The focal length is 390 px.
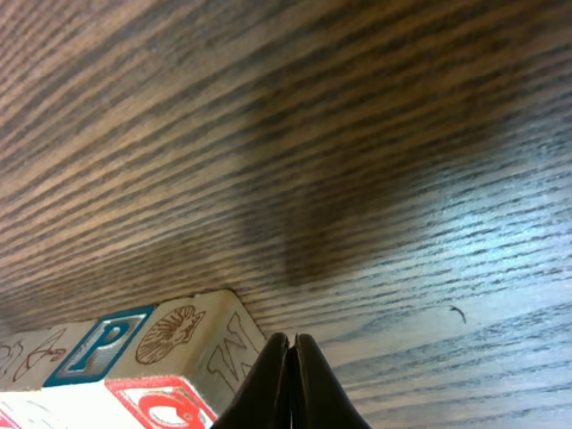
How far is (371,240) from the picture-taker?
0.092 metres

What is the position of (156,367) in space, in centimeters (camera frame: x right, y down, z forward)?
(-3.2, 3.8, 9.6)

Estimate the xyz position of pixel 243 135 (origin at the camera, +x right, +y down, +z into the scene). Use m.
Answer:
(-0.009, -0.018, 0.086)

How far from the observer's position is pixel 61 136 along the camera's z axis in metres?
0.101

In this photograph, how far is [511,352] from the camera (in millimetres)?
98

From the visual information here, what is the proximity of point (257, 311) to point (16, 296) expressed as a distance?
0.102 metres

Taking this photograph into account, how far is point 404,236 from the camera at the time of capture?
0.089 m

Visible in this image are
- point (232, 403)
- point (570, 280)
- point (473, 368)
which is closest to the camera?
point (232, 403)

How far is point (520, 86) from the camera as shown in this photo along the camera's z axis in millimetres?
66

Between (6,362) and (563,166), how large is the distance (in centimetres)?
18.4

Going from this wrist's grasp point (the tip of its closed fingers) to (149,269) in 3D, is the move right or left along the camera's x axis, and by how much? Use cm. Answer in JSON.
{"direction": "left", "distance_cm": 4.3}

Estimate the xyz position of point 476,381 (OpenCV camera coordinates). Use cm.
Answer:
(5.3, 4.7, 10.7)

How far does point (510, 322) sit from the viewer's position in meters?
0.093

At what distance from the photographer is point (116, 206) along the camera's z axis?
109 millimetres

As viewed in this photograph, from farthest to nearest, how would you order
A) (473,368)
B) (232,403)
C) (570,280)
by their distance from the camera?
(473,368) → (570,280) → (232,403)

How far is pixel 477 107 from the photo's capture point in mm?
70

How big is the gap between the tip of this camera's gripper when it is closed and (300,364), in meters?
0.020

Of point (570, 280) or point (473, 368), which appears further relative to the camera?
point (473, 368)

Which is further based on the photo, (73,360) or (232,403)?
(73,360)

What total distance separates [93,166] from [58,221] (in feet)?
0.093

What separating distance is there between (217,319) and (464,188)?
7.0cm

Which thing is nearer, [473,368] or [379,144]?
[379,144]

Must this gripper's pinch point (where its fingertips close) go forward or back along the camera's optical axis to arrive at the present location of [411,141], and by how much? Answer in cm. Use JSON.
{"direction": "back", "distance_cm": 1.8}

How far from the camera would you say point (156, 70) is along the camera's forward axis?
8.4cm

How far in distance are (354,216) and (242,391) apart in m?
0.045

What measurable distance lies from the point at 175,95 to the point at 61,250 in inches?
2.93

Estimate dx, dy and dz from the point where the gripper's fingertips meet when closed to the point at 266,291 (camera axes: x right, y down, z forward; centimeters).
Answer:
(-0.6, -1.3, 1.6)
